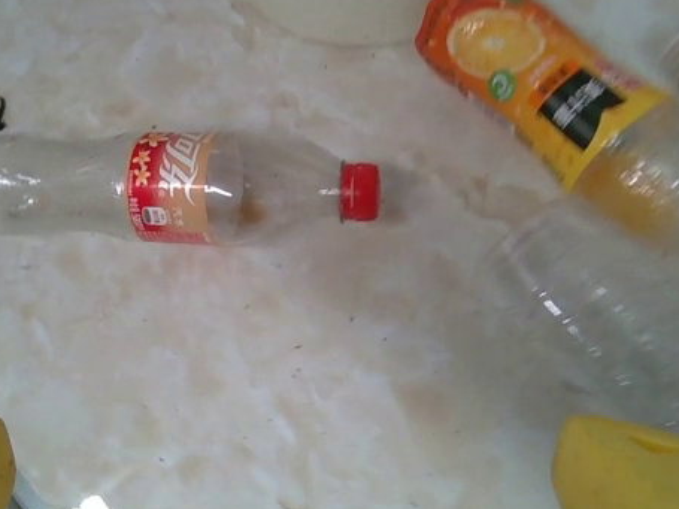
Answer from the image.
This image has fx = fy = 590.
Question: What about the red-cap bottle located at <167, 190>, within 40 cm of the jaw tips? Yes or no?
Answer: yes

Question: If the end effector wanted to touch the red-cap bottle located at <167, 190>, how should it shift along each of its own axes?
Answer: The gripper should go 5.6 cm left, 4.1 cm down and 20.5 cm forward.

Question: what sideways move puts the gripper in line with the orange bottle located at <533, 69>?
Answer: Best guess: 12.3 cm right.

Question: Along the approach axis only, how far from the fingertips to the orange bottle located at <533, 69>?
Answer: About 21.7 cm, forward only.

